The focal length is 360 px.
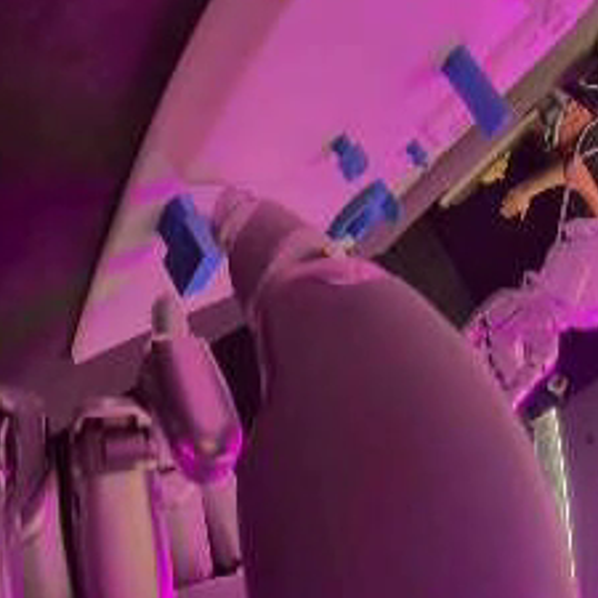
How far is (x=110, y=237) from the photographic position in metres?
0.119

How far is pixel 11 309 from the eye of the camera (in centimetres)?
10.5

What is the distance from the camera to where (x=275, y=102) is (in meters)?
0.102

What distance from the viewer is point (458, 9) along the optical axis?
124 millimetres

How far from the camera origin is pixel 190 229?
0.122m

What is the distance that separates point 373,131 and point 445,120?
0.118m

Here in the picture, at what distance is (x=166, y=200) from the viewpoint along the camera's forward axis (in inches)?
4.94

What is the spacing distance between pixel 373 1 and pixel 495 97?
9.0 centimetres

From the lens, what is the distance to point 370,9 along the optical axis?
0.094 metres

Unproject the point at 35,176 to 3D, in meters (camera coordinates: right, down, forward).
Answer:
(-0.070, -0.029, 0.080)

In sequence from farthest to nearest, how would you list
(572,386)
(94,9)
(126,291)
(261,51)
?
1. (572,386)
2. (126,291)
3. (261,51)
4. (94,9)

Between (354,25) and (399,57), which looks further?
(399,57)

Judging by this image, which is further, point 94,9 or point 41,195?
point 41,195

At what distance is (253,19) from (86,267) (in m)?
0.095

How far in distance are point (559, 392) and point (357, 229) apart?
2.861 meters

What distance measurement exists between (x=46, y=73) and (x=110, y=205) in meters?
0.051

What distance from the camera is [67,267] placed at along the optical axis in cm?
11.5

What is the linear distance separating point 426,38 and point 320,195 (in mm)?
108

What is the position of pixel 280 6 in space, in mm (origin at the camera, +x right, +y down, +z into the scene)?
(-3, -56, 76)

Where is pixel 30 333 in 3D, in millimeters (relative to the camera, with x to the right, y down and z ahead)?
(-111, 8, 122)

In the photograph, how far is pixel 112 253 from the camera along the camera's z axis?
0.124 meters

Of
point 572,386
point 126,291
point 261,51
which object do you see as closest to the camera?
point 261,51

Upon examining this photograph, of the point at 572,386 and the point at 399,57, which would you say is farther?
the point at 572,386
